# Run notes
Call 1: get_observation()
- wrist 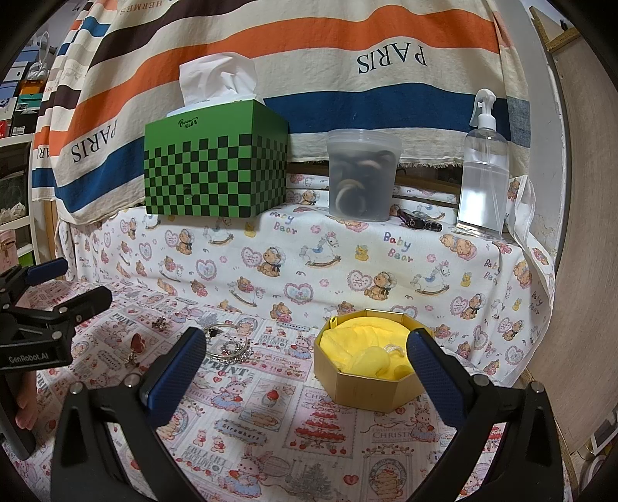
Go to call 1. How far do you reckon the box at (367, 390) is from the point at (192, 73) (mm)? 452
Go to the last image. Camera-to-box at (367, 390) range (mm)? 167
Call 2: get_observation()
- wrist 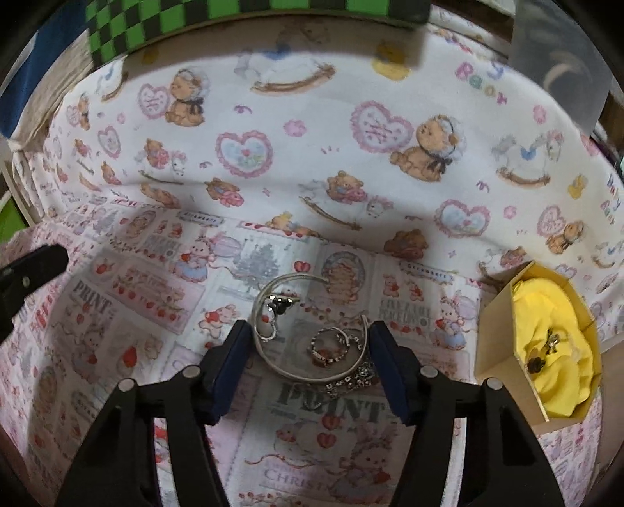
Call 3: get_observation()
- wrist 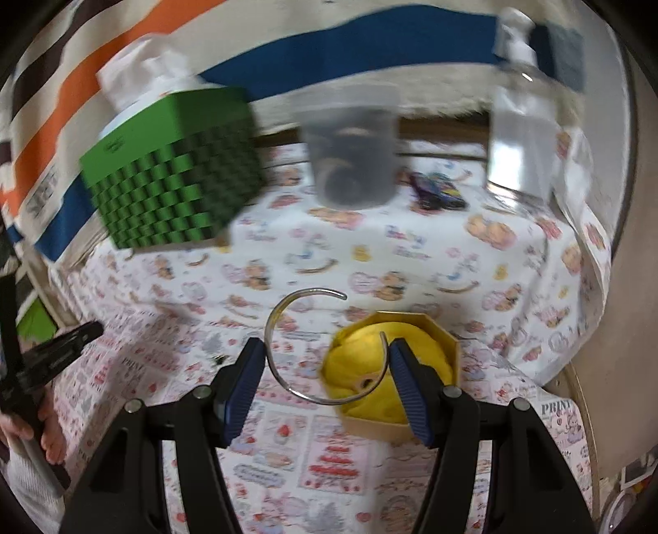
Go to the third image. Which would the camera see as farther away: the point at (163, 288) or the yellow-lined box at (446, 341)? point at (163, 288)
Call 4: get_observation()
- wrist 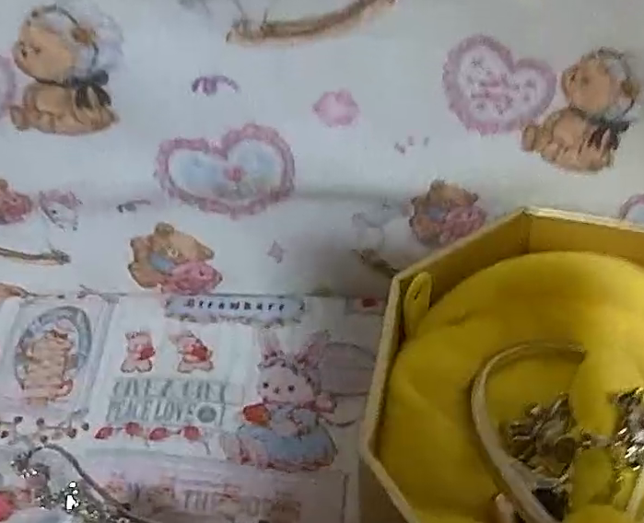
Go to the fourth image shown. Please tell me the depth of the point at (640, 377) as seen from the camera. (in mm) 135
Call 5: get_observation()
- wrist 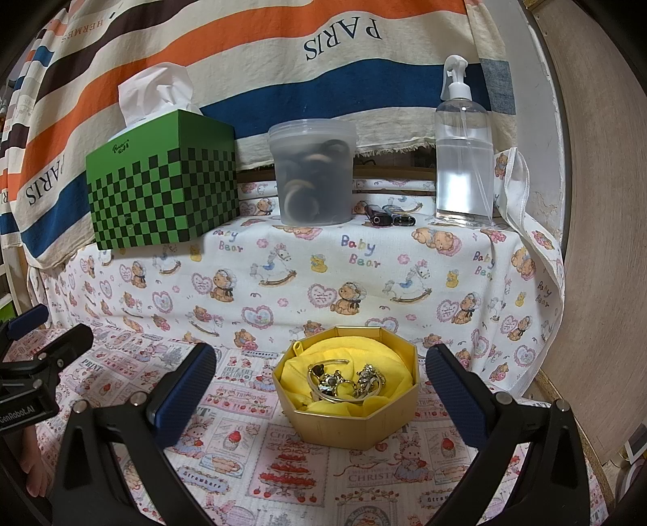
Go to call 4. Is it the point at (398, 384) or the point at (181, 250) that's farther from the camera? point at (181, 250)
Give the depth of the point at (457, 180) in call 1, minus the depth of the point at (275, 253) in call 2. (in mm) 180
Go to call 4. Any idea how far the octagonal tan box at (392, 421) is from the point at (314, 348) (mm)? 56
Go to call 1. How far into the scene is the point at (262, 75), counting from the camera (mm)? 276
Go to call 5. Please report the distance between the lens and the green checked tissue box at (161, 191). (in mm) 194
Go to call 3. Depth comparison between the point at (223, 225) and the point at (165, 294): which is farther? point at (165, 294)
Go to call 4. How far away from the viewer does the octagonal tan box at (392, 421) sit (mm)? 112
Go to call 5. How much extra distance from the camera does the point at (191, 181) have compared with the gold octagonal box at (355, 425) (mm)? 67
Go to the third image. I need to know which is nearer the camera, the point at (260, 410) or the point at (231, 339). point at (260, 410)
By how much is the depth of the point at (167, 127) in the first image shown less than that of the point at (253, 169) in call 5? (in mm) 94
